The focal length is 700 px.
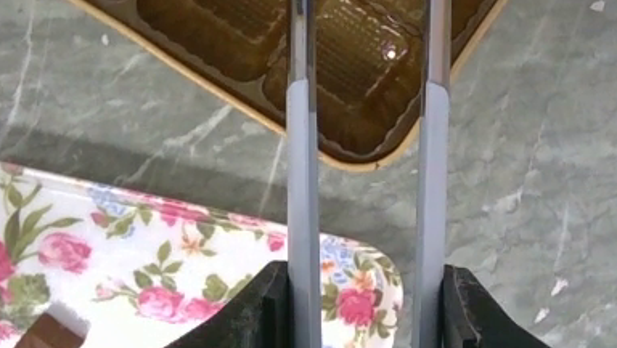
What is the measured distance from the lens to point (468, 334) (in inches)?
3.98

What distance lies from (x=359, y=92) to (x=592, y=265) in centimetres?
12.5

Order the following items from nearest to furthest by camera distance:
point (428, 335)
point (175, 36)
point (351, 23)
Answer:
1. point (428, 335)
2. point (175, 36)
3. point (351, 23)

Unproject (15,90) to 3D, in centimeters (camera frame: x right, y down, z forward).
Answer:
(-10.7, -3.1, 27.5)

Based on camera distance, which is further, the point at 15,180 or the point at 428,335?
the point at 15,180

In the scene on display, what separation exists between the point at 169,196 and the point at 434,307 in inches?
6.82

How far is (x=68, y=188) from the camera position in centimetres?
27.8

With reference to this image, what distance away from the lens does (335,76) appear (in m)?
0.263

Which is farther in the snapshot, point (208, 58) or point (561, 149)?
point (561, 149)

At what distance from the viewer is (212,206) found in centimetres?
28.2

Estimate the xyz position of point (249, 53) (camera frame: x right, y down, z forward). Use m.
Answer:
(-0.020, -0.042, 0.251)

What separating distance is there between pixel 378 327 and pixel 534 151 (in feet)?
0.314

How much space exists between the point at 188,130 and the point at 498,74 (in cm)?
12.2

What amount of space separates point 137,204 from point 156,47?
8.1cm

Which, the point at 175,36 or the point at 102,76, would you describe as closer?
the point at 175,36

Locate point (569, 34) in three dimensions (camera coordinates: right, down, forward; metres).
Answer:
(0.102, -0.055, 0.263)

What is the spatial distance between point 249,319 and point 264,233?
170 millimetres

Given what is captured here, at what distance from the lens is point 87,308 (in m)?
0.290

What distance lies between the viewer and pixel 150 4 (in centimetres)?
22.2

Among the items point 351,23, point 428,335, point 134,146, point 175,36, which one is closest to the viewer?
point 428,335

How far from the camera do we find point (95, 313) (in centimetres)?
29.0

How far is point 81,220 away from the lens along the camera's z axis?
282mm

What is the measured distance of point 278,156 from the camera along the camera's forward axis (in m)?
0.277
